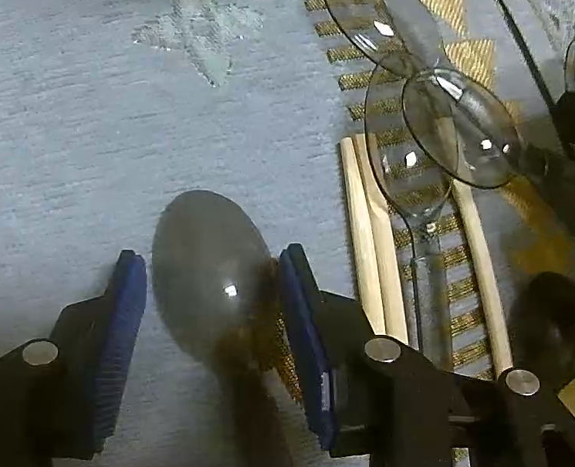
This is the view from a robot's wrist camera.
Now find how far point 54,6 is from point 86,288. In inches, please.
3.8 inches

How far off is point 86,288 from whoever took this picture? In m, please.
0.125 metres

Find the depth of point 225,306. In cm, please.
13.0 centimetres

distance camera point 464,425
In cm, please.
7.3 centimetres

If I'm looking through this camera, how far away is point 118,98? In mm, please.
135 millimetres

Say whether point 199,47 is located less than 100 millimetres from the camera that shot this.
No

